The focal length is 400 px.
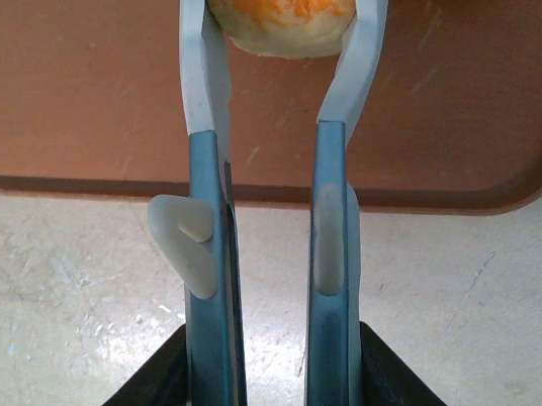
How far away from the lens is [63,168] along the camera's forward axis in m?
0.202

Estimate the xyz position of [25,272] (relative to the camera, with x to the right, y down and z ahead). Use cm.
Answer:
(-13.4, 3.8, 21.3)

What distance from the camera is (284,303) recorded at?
0.633ft

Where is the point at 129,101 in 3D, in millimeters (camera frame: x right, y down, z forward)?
(-70, -50, 195)

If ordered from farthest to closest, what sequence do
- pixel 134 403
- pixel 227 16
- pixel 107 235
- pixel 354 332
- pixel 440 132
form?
pixel 107 235, pixel 440 132, pixel 227 16, pixel 354 332, pixel 134 403

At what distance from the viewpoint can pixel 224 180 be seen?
0.295 ft

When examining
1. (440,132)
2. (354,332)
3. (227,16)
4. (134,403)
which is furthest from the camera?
(440,132)

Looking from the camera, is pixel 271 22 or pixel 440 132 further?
pixel 440 132

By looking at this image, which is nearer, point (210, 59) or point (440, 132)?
point (210, 59)

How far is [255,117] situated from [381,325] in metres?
0.115

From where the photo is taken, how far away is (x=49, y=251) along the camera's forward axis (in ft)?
0.689

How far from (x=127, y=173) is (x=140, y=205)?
0.017 metres

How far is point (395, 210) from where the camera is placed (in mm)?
172

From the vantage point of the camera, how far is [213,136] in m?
0.089

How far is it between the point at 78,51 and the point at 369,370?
0.200m

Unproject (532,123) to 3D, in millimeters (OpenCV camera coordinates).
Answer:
(111, -34, 168)

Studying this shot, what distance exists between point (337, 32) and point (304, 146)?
2.99 inches

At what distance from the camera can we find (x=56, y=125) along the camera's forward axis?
7.93 inches

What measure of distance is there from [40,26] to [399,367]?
22.4 cm

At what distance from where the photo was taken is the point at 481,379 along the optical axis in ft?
0.597

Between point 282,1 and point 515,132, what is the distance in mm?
122

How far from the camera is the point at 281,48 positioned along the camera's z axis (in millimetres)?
119

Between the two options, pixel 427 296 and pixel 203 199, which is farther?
pixel 427 296
